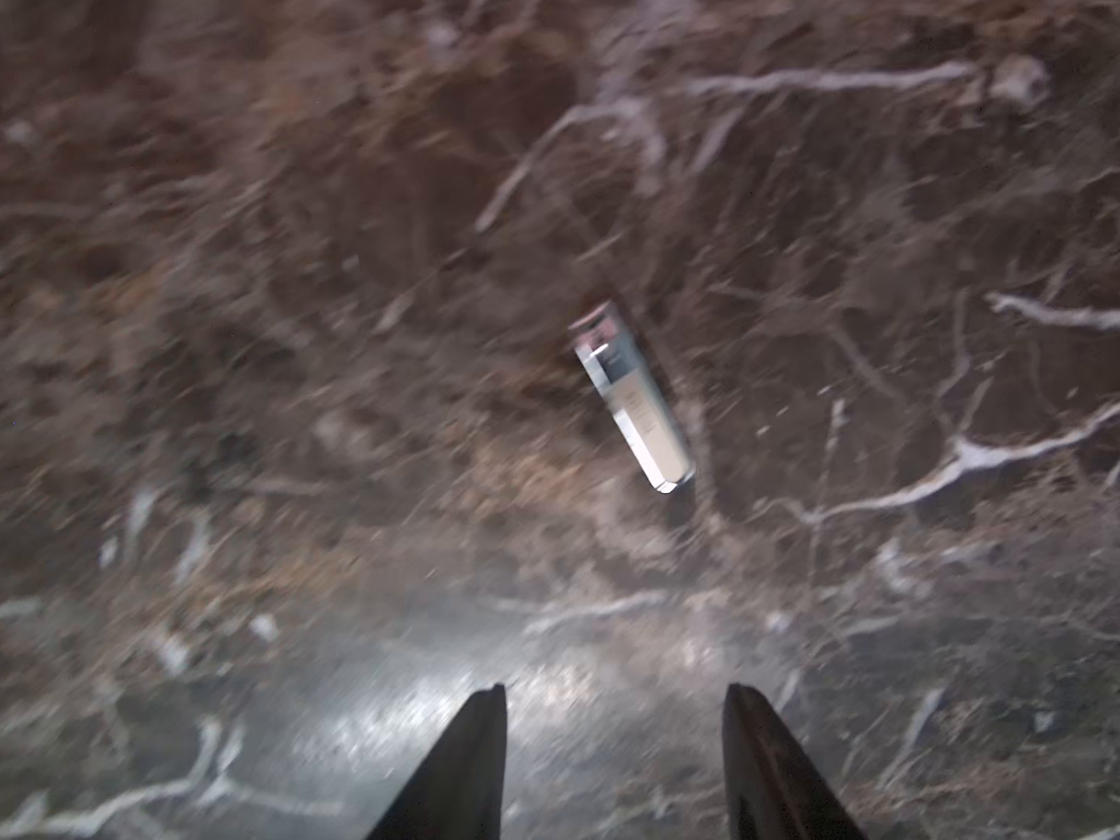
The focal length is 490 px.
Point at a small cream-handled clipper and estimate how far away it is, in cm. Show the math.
Pixel: (607, 348)
Edges: (586, 315), (682, 482)
Size in pixels = sqrt((682 - 586)**2 + (482 - 315)**2) = 193 px
Real size ~ 5.6 cm
Distance from the camera = focal length * real size / size in pixels = 490 * 5.6 / 193 = 14.2 cm
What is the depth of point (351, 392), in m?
0.144
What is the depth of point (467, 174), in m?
0.134
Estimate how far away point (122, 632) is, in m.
0.154
